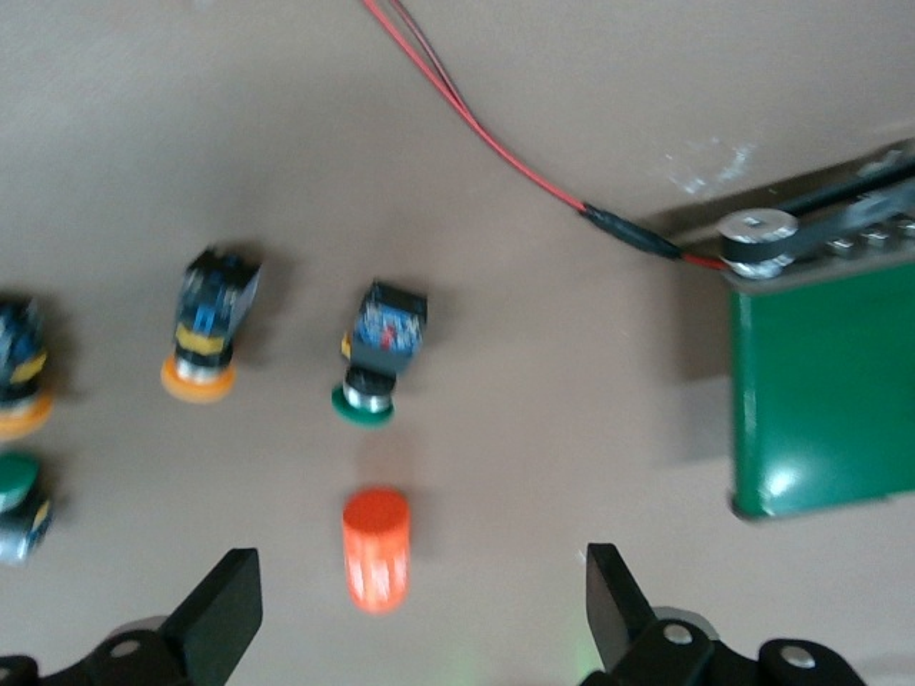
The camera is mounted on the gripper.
[request] The yellow-orange button @ (209, 333): how far in front of the fingers, along the direction the hand points?
[reply] around 0.125 m
[request] How far ahead of your fingertips is the green button @ (379, 356), counting only the way the gripper faces?
[reply] around 0.141 m
[request] Along the viewing direction, how far away is the orange cylinder?
[reply] around 0.364 m
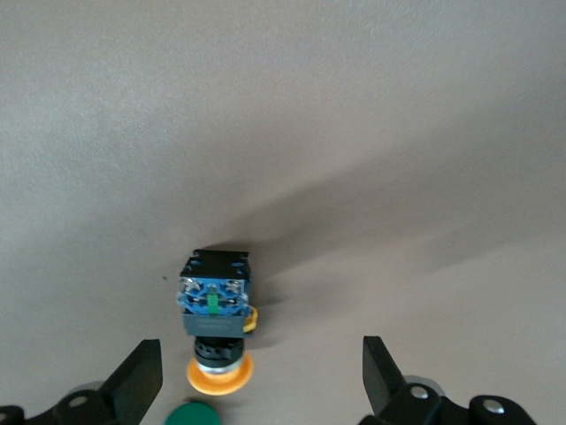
[request] The yellow-orange button @ (216, 319): how far in front of the fingers, along the direction the hand points?
[reply] around 0.019 m
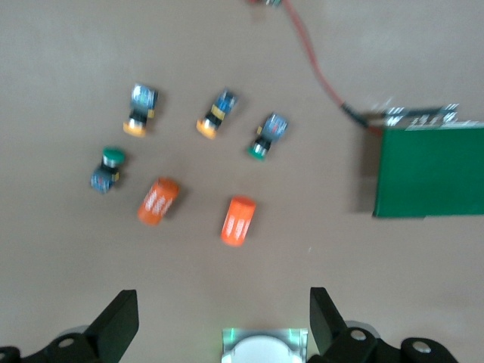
[request] The green caps @ (108, 169): how far in front of the fingers, along the direction the hand points?
[reply] around 0.365 m
